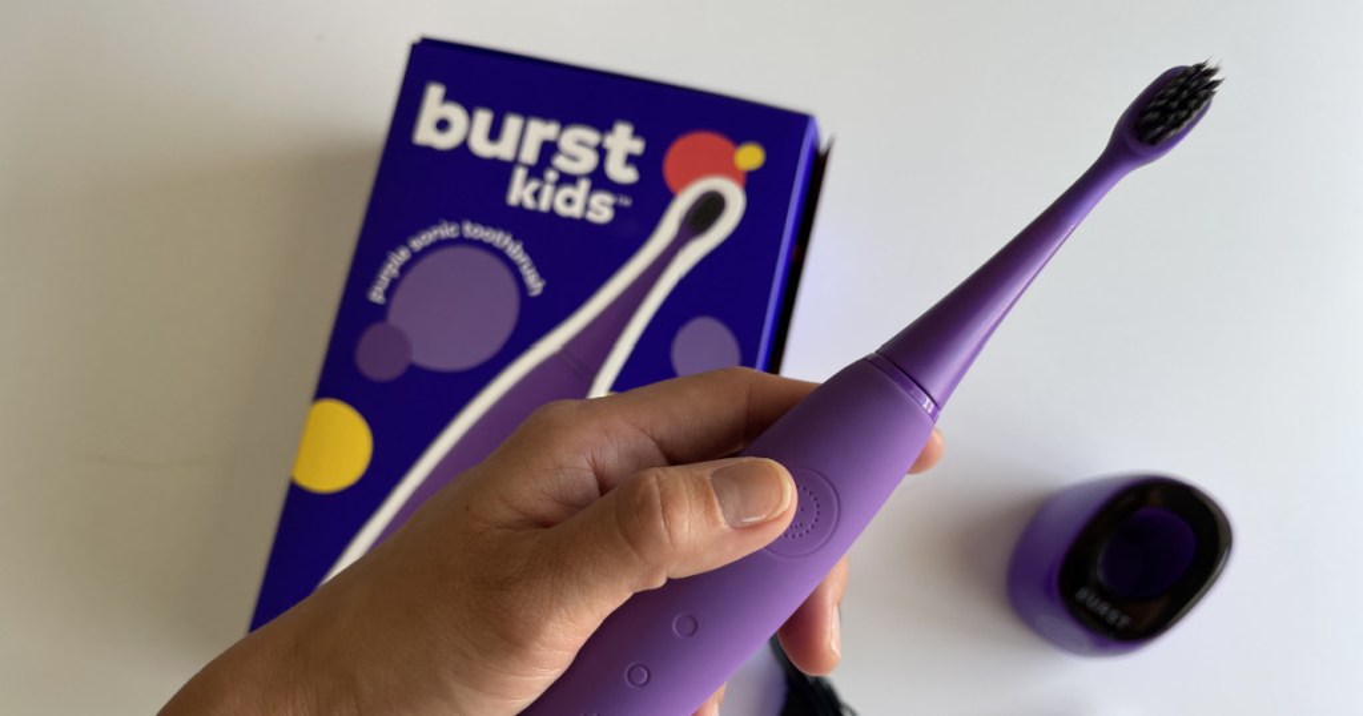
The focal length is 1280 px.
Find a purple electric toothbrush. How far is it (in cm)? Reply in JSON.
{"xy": [844, 455], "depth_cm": 26.8}
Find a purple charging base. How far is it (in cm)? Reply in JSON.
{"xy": [1117, 562], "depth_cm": 34.5}
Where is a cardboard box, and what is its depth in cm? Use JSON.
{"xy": [534, 277], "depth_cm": 34.9}
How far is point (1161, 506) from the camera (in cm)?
33.6
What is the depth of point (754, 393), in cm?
30.9
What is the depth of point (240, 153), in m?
0.40
